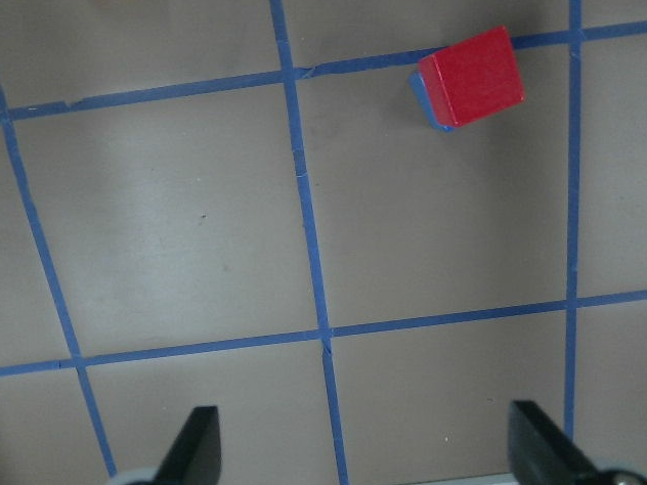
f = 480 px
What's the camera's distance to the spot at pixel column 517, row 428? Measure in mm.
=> Roughly 137mm from the viewpoint.
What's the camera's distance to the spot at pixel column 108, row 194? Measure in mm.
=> Roughly 425mm from the viewpoint.
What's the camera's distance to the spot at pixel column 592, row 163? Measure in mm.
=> Roughly 415mm from the viewpoint.
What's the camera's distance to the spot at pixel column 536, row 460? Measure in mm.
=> Roughly 125mm from the viewpoint.
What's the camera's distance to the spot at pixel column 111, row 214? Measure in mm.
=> Roughly 430mm from the viewpoint.
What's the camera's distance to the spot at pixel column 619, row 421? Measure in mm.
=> Roughly 490mm from the viewpoint.
